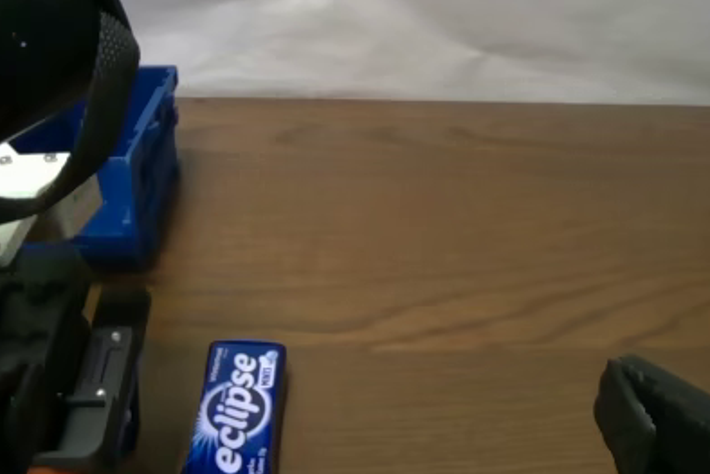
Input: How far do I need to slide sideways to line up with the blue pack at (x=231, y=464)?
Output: 4.2 centimeters to the left
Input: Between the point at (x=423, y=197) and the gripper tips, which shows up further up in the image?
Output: the point at (x=423, y=197)
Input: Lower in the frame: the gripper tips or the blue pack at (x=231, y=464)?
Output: the blue pack at (x=231, y=464)
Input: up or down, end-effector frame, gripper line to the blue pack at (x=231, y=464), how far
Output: 14.5 centimeters down
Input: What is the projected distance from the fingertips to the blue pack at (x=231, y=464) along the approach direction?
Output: 8.2 centimeters
